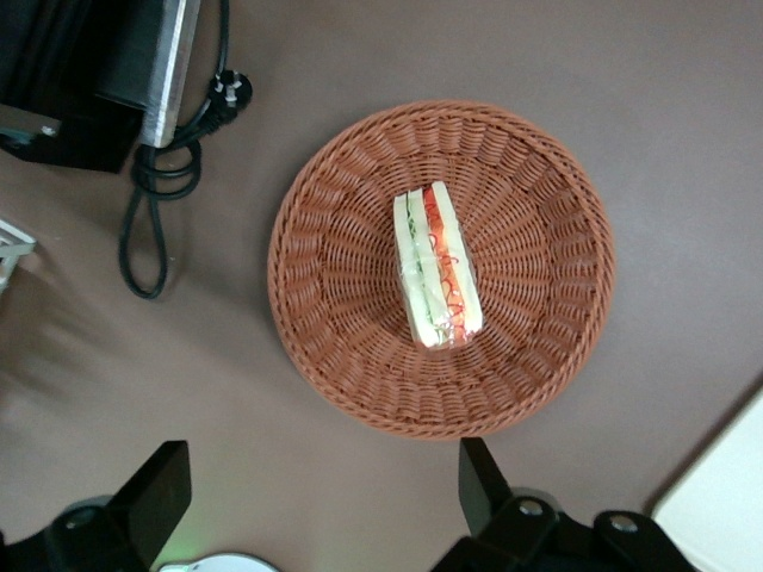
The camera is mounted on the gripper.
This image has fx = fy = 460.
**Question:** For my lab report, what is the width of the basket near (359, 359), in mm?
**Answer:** Approx. 292 mm.

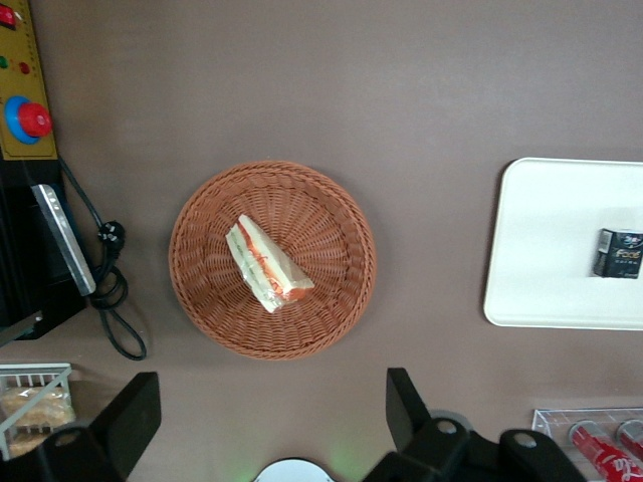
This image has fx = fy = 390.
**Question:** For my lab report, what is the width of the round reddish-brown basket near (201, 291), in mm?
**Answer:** Approx. 293 mm.

